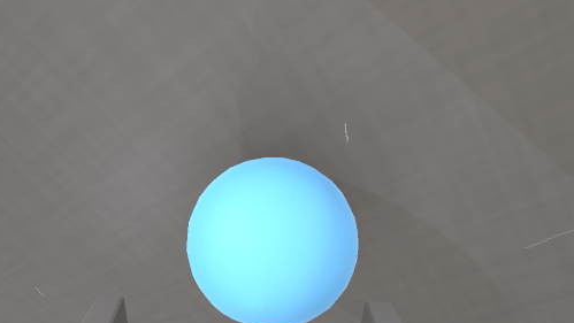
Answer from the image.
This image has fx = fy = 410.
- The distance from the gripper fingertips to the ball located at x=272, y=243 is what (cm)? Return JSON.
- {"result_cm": 3.7}
